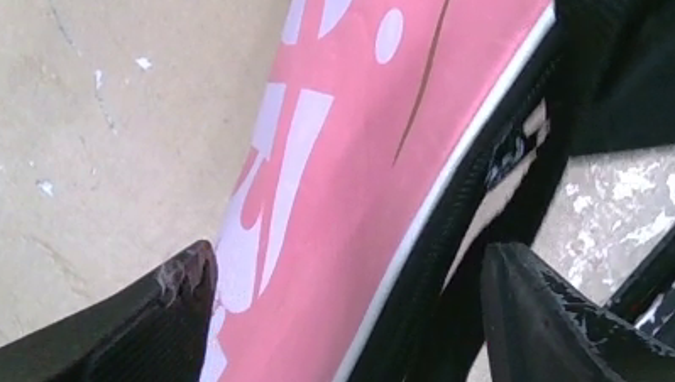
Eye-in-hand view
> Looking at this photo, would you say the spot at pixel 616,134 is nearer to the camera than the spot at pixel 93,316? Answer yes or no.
no
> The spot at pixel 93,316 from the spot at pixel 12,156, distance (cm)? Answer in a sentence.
The spot at pixel 12,156 lies at a distance from the spot at pixel 93,316 of about 26.3 centimeters.
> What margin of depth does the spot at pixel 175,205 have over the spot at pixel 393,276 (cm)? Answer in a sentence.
The depth offset of the spot at pixel 175,205 relative to the spot at pixel 393,276 is 18.0 centimeters.
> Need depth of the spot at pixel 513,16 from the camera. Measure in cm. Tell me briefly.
The spot at pixel 513,16 sits 15.0 centimeters from the camera.
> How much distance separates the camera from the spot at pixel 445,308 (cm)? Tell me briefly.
The spot at pixel 445,308 sits 16.2 centimeters from the camera.
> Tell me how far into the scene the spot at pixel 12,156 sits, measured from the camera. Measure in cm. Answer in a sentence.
Seen from the camera, the spot at pixel 12,156 lies at a depth of 34.1 centimeters.
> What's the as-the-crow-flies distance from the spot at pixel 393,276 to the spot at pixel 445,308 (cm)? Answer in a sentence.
Measured in 3D, the distance from the spot at pixel 393,276 to the spot at pixel 445,308 is 1.5 centimeters.
